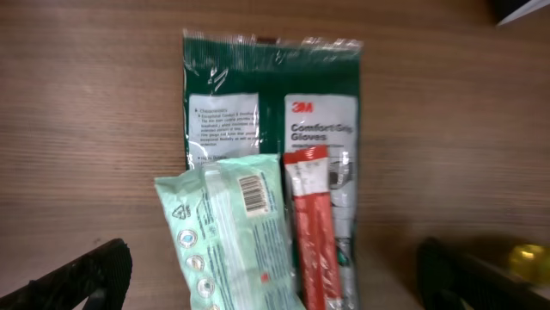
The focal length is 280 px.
Hey, how wide's the barcode? Tell me briefly.
To grasp the barcode, the gripper must open about 0.014 meters.
